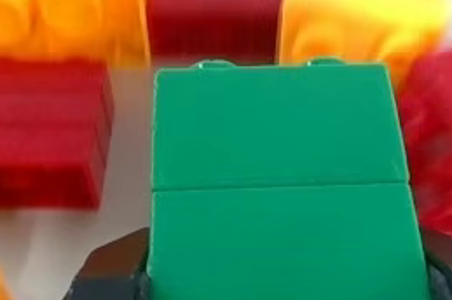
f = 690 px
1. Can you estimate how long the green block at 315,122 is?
Approximately 3.2cm.
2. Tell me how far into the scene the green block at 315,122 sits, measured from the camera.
Approximately 9.1cm.
